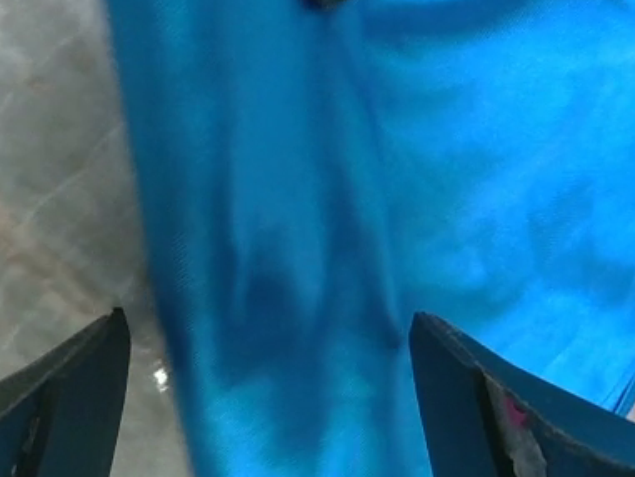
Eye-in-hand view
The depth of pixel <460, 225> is 7in.
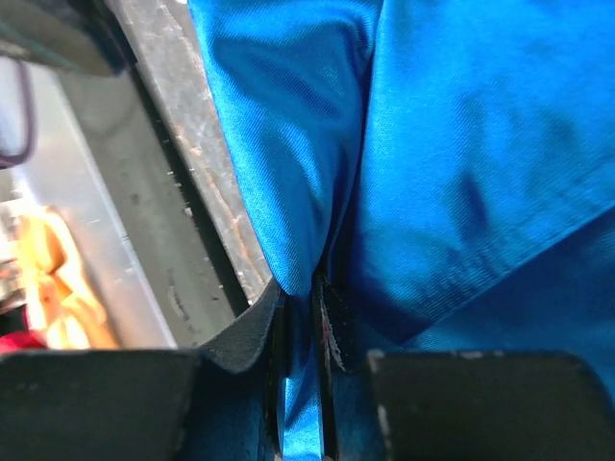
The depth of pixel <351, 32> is 4in.
